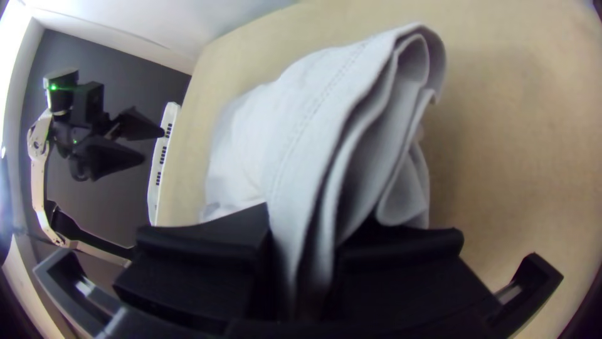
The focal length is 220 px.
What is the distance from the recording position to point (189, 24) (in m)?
0.524

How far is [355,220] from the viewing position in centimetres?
5.9

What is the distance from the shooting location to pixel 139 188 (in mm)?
1119

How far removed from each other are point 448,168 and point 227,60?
17.92 inches

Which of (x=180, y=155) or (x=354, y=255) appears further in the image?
(x=180, y=155)

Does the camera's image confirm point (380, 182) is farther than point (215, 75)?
No

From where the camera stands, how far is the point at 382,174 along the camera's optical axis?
61 mm

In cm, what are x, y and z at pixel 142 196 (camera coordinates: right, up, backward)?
(-107.9, -35.7, -113.2)

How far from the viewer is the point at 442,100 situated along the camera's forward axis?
13.3 centimetres

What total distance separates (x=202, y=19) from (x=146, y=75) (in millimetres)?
1091

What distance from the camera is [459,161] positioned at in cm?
11.7

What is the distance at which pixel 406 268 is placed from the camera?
0.040 meters

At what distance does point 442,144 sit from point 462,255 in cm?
8.0

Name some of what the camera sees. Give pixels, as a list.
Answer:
- t-shirt (313, 125)

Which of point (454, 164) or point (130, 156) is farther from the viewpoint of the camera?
point (130, 156)

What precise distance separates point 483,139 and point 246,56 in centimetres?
37.8

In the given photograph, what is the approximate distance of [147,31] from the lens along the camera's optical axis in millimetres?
598

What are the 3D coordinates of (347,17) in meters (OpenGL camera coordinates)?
(0.053, 0.148, -0.216)
